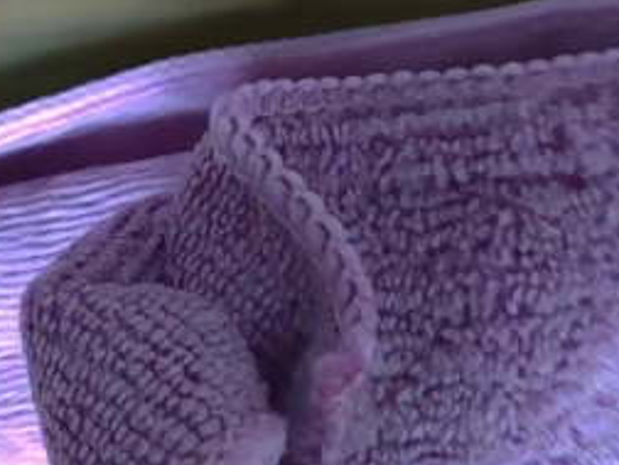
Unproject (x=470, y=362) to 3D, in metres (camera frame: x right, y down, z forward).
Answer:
(0.019, 0.016, 0.105)

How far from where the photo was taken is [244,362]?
82 mm

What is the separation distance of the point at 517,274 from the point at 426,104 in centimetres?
2.3

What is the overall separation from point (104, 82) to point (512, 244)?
0.07 m

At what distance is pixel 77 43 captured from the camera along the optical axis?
5.53 inches

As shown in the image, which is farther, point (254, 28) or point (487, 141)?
point (254, 28)

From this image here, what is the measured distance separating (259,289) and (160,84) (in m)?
0.06

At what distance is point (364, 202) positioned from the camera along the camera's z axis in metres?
0.10

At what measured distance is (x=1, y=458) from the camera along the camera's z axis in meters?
0.13

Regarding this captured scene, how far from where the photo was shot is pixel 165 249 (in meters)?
0.10

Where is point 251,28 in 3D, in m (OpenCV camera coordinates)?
(-0.011, -0.036, 0.143)

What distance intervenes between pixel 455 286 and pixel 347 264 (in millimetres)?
20

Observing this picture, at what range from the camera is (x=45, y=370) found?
3.30 inches

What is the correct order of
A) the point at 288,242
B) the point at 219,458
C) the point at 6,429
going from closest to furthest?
the point at 219,458
the point at 288,242
the point at 6,429

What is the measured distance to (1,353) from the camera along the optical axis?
126 millimetres

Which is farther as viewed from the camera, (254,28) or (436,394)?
(254,28)

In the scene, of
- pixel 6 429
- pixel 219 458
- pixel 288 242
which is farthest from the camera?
pixel 6 429

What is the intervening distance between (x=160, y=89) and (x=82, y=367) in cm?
6.6

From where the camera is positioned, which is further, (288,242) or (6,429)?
(6,429)

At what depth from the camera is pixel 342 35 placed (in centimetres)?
13.4

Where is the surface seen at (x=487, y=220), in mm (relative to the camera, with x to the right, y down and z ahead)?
(20, -1, 102)

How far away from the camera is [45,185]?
0.414ft
